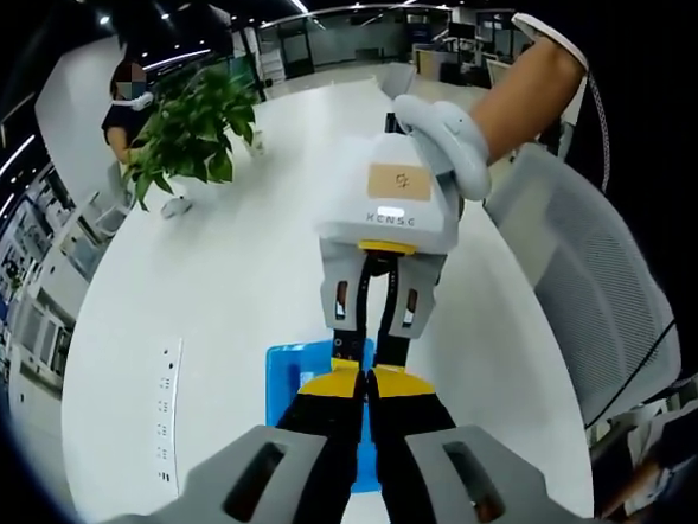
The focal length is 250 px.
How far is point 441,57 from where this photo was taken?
3336mm

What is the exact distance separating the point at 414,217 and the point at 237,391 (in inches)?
12.81

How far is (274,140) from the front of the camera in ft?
2.646

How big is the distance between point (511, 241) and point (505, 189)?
9.8 centimetres

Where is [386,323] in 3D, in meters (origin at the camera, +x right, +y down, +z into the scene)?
(0.026, 0.043, 0.170)

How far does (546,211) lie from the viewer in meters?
0.315

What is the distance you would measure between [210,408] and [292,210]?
1.314ft

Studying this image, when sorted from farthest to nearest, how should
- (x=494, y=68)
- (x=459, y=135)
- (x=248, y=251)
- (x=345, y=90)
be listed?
(x=494, y=68), (x=345, y=90), (x=248, y=251), (x=459, y=135)

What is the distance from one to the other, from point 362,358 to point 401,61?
274.01 inches

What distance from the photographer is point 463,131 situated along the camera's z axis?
8.7cm

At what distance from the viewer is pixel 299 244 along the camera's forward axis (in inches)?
17.23

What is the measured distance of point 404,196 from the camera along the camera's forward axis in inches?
3.68

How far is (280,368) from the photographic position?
0.896 ft

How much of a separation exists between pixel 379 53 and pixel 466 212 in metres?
6.774

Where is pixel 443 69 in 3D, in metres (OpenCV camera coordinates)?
(1.758, -3.697, 3.483)

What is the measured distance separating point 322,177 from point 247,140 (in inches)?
9.15

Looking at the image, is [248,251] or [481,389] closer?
[481,389]

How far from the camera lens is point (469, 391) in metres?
0.241

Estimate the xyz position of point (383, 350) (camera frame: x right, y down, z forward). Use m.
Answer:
(0.023, 0.062, 0.166)

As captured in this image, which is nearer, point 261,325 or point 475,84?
point 261,325

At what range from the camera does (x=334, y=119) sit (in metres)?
0.854

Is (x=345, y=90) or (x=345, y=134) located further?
(x=345, y=90)

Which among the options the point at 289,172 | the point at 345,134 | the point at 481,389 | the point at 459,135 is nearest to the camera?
the point at 459,135
